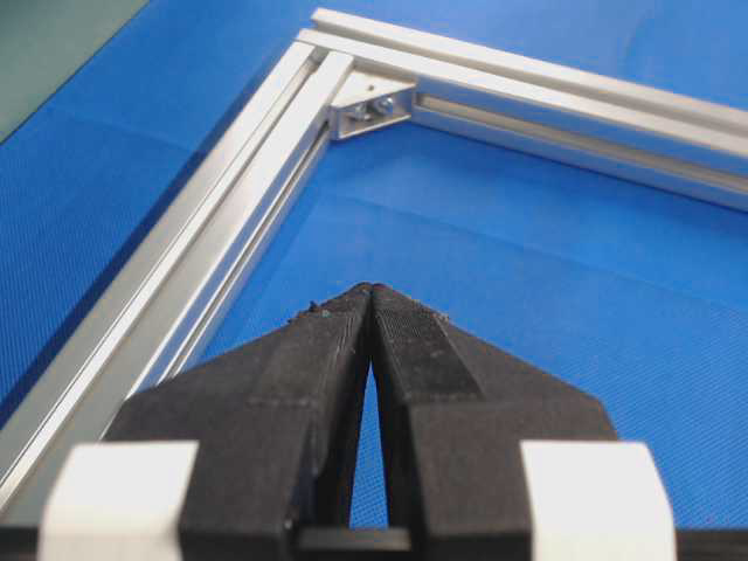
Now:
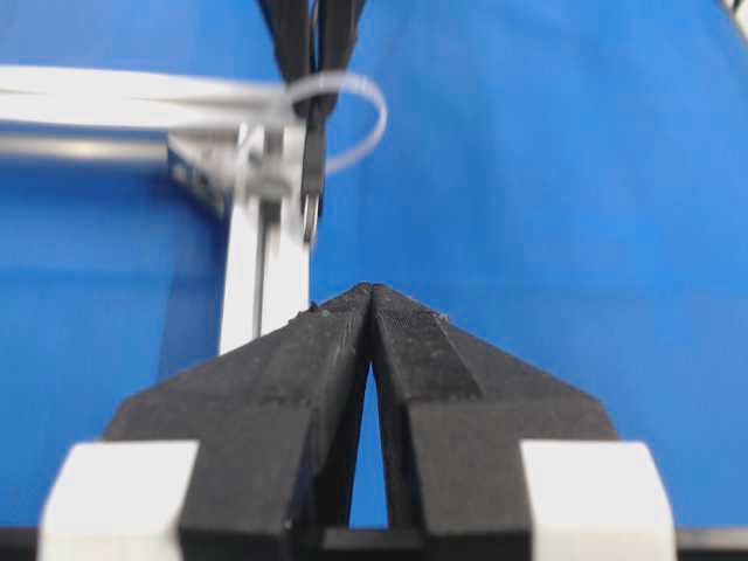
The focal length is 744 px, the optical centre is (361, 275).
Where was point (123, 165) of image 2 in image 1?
[747, 200]
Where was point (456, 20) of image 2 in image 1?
out of view
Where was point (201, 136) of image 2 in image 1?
out of view
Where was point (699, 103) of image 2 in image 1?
out of view
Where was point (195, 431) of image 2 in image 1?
on the gripper
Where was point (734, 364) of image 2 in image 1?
out of view
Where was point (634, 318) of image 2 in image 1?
out of view
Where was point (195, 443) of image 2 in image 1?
on the gripper
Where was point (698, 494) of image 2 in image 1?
out of view
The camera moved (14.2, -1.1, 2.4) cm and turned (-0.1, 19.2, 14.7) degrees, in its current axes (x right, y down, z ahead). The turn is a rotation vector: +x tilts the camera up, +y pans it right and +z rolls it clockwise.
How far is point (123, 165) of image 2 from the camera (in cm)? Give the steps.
Same point in image 1: (747, 200)
Lens distortion: small
With the camera's turn undone = (747, 200) rotated by (0.1, -19.2, -14.7) degrees = (443, 150)
Disparity in x = 443 - 123 = 320 px
Pixels from centre = 443 - 361 = 82 px
Depth = (focal length · move right - pixels from centre · move ahead) / disparity = (744 · 14.2 - 82 · 2.4) / 320 = (10564.8 - 196.8) / 320 = 10368 / 320 = 32.4 cm
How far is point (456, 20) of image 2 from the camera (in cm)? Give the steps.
Same point in image 1: out of view, so can't triangulate
Depth ≈ 43.5 cm
